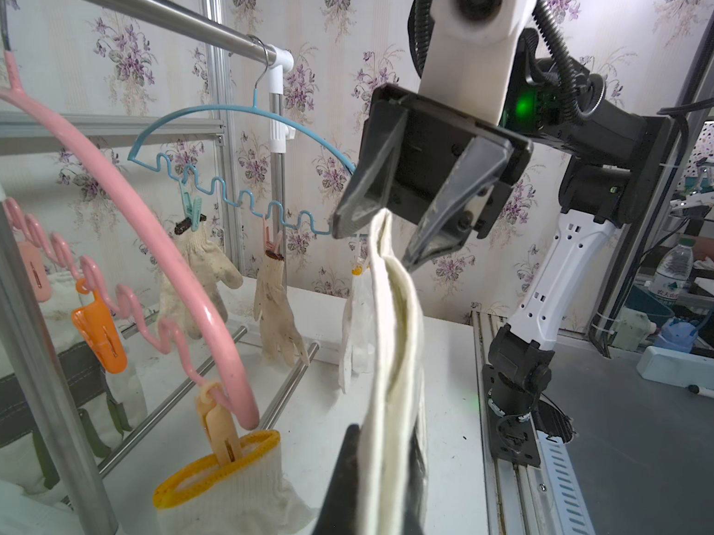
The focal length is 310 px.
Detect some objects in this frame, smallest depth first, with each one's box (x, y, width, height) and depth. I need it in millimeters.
- orange clothespin: [195, 381, 48, 86], 188 mm
- orange clothespin: [71, 279, 56, 95], 242 mm
- clear plastic bottle: [649, 236, 46, 71], 833 mm

